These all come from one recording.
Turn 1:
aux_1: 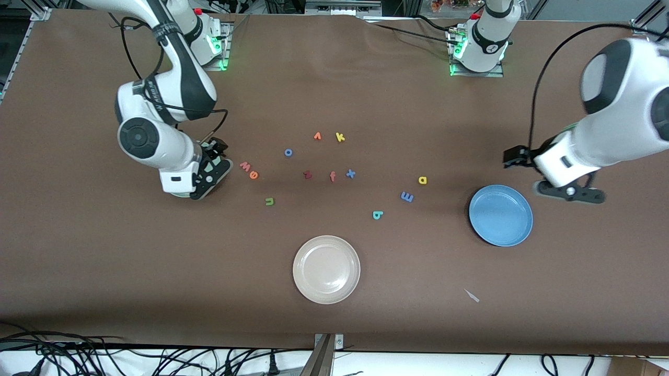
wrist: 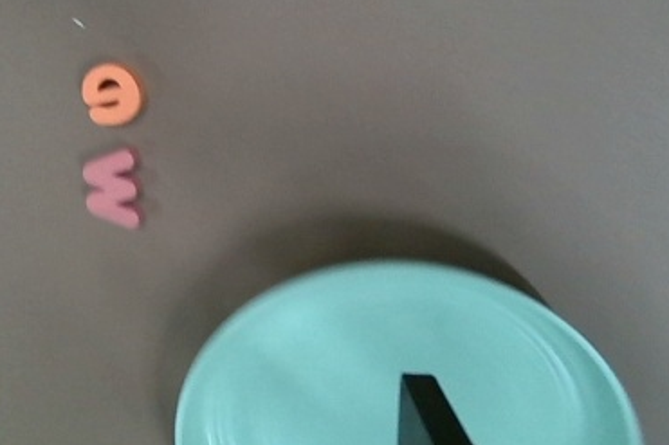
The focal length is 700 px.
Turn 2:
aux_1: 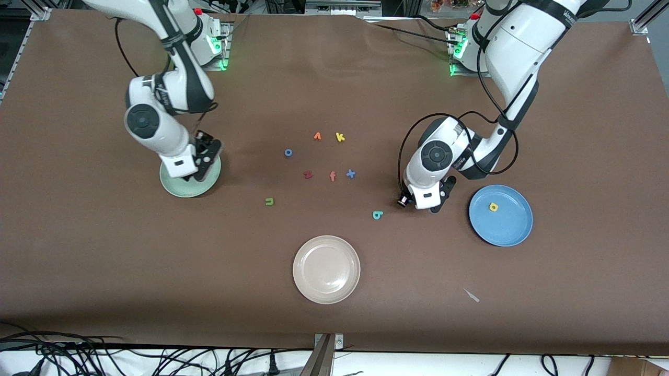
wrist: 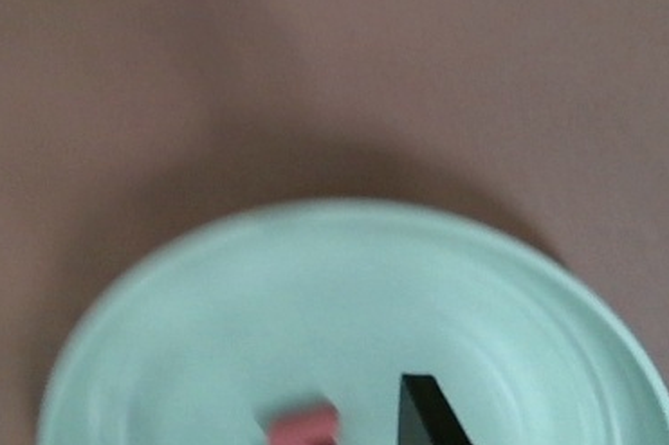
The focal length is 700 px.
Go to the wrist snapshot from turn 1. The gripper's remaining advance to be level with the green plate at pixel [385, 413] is 14.6 centimeters.
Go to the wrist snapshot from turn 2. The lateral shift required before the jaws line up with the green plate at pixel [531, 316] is 9.9 centimeters right.
